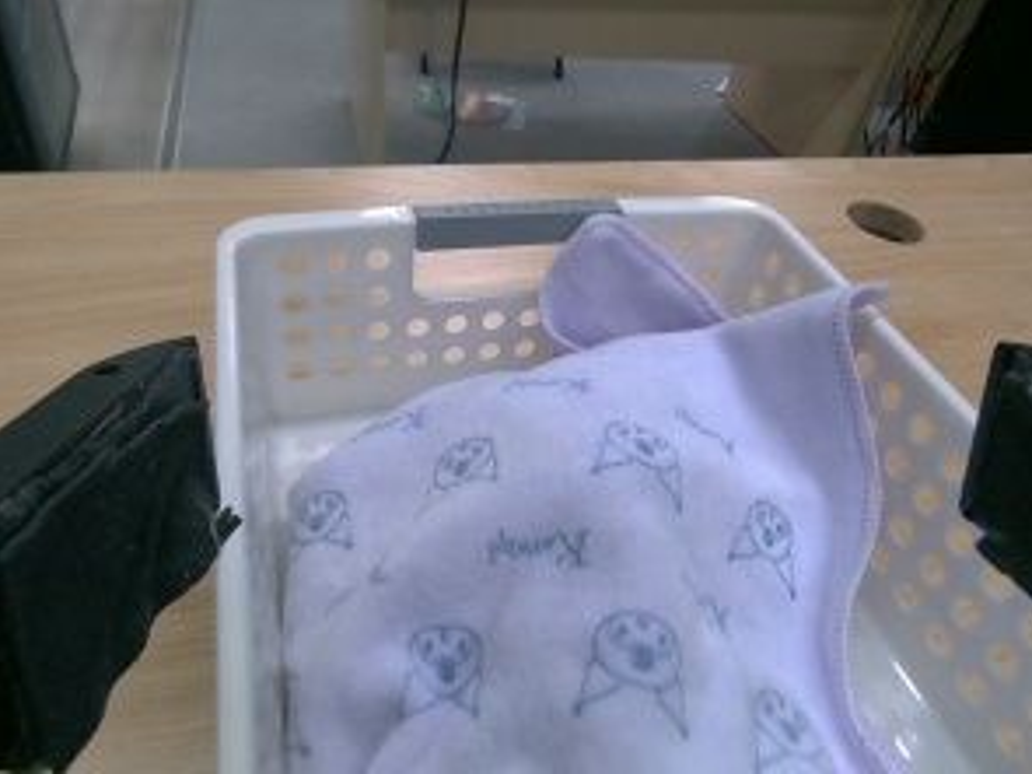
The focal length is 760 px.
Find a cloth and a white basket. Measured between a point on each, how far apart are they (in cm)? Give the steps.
Cloth: pixel (585, 534), depth ≈ 18.9 cm
White basket: pixel (991, 691), depth ≈ 21.5 cm
Gap across the image ≈ 13.0 cm
Depth gap = 21.5 − 18.9 = 2.6 cm
Total distance = √(gap across the image² + depth gap²) = √(13.0² + 2.6²) = 13.3 cm
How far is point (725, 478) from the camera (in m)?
0.223
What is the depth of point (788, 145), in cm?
206.3
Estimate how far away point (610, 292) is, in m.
0.295
